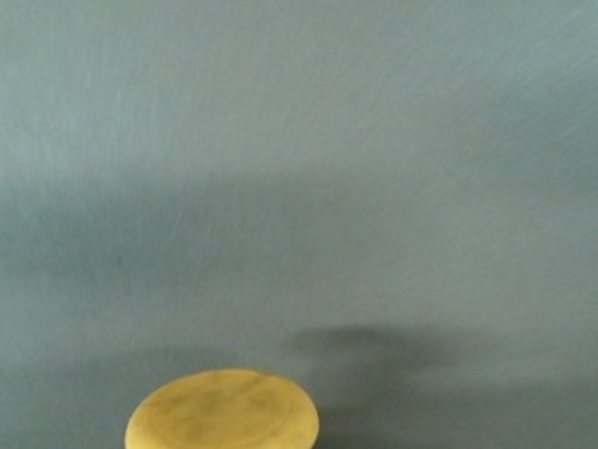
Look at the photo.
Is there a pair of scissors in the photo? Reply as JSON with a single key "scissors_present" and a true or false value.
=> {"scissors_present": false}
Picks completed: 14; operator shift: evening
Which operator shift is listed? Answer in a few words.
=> The evening shift
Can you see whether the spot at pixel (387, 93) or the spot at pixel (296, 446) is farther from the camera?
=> The spot at pixel (387, 93).
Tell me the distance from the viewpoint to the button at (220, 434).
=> 121 mm.
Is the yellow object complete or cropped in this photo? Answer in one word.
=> Cropped
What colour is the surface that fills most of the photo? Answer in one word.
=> Grey
